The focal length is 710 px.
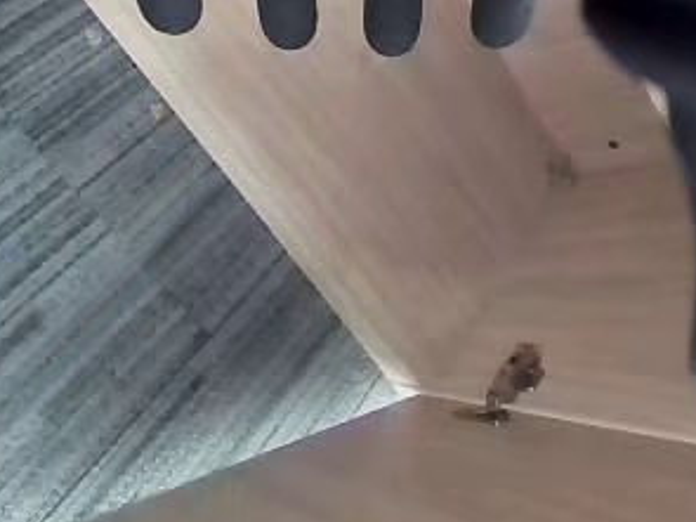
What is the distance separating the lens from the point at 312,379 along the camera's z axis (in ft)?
2.472

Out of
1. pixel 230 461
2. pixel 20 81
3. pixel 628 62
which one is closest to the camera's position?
pixel 628 62

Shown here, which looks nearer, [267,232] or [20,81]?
[20,81]

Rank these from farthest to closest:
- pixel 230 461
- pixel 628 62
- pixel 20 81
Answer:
pixel 230 461, pixel 20 81, pixel 628 62

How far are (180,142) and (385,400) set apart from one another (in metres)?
0.356

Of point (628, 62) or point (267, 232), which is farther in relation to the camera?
point (267, 232)

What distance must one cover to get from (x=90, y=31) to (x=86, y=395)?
31.4cm

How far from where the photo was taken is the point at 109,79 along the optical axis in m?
0.633

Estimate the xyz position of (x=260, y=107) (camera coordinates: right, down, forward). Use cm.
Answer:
(-8.0, -14.3, 65.0)

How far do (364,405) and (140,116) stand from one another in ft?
1.247

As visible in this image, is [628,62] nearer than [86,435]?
Yes

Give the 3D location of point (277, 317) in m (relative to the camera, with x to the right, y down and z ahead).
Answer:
(-0.070, 0.054, 0.731)

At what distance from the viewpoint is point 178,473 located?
671mm

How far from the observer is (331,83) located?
0.687 meters

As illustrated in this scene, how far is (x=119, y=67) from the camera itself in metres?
0.638

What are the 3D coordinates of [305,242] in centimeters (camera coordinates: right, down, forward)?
(-4.1, -2.0, 70.4)

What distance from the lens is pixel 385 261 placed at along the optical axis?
2.392 ft

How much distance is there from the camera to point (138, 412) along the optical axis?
65.0 centimetres

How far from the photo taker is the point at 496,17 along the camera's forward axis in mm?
146

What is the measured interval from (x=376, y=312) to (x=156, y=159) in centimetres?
26.3

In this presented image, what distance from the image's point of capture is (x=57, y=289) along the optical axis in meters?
0.609

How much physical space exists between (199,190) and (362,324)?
0.710 feet

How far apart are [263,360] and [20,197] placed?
271mm
